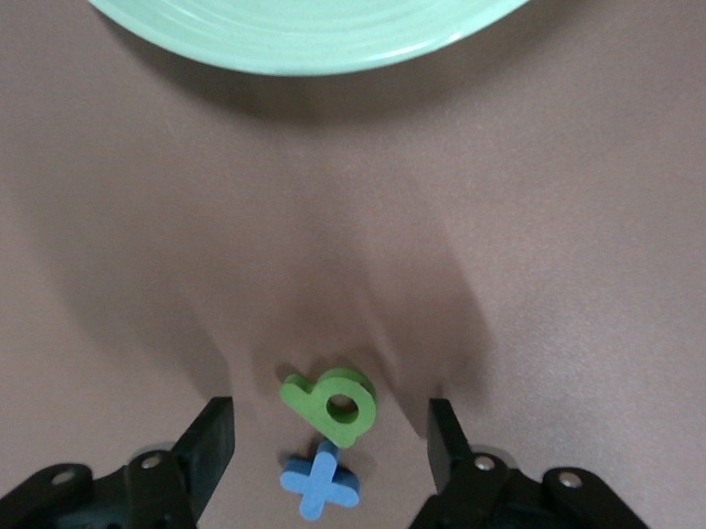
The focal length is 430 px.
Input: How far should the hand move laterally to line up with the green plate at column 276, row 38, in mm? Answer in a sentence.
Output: To line the gripper up with the green plate at column 276, row 38, it needs to move 12 millimetres to the left.
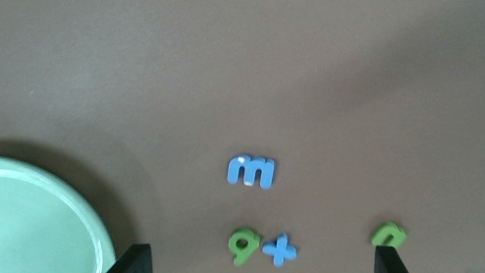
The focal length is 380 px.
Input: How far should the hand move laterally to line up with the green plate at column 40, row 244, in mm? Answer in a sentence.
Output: To line the gripper up with the green plate at column 40, row 244, it needs to move 209 millimetres to the left.
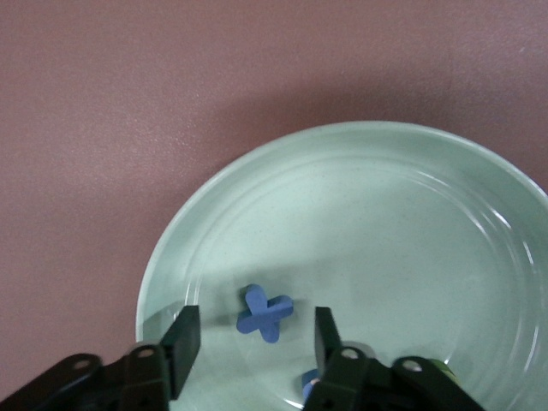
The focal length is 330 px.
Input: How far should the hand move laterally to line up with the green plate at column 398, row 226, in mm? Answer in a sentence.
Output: To line the gripper up with the green plate at column 398, row 226, it needs to move 69 millimetres to the right.
